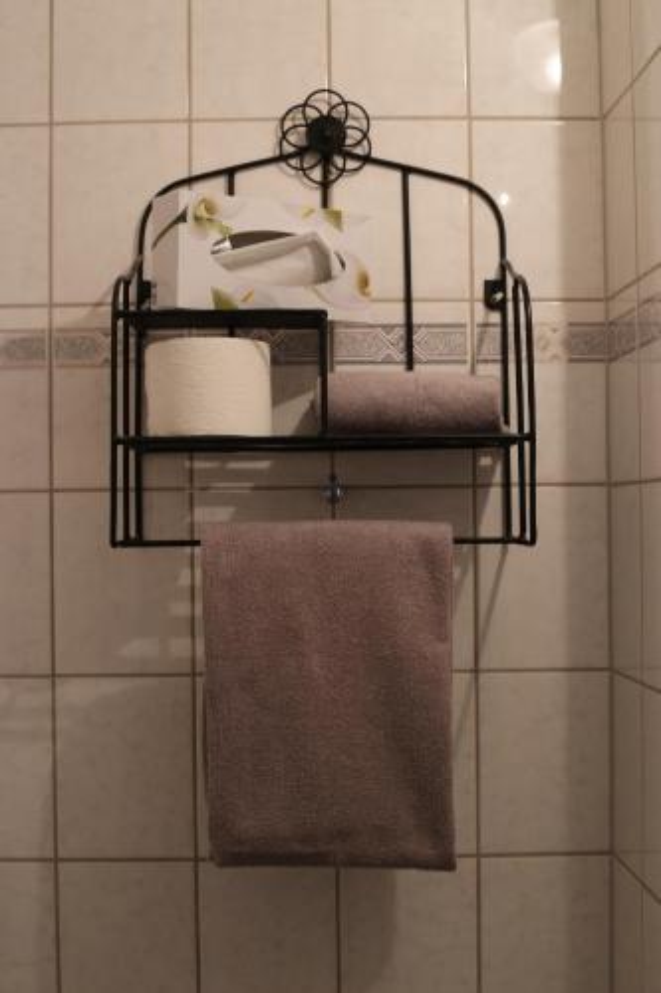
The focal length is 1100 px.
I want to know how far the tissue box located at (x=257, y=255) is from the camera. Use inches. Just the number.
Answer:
41.7
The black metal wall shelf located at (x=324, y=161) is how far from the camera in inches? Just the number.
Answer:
44.4
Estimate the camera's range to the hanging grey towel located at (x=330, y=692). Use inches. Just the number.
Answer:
40.4
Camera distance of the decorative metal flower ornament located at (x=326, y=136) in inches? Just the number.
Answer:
43.8
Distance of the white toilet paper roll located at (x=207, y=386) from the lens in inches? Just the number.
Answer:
39.6
